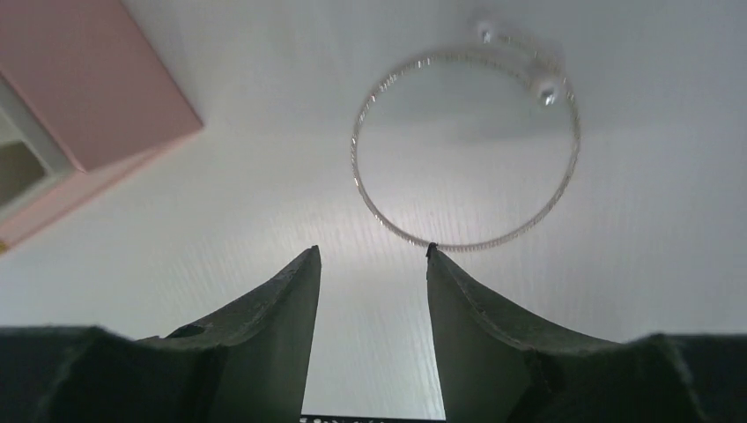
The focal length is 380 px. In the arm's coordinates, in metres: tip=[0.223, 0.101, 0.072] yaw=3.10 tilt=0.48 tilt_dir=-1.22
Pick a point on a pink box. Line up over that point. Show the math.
Pink box: at (84, 70)
Where the gripper would land: (396, 192)
Gap right in the picture ≈ -0.127 m
Gap up in the picture ≈ 0.064 m
Picture right, in the arm's axes = (cos(yaw), sin(yaw)) = (cos(3.10), sin(3.10)) = (-0.999, 0.042)
Picture up, in the arm's axes = (-sin(yaw), cos(yaw)) = (-0.042, -0.999)
Move = gap right · picture right + gap up · picture up = -0.127 · (-0.999, 0.042) + 0.064 · (-0.042, -0.999) = (0.124, -0.069) m
New position = tip + move = (0.223, 0.101) + (0.124, -0.069) = (0.347, 0.032) m
Length of the move = √(0.124² + (-0.069)²) = 0.142 m
Lined up before moving (within 0.02 m)? 0.142 ≥ 0.02, so no
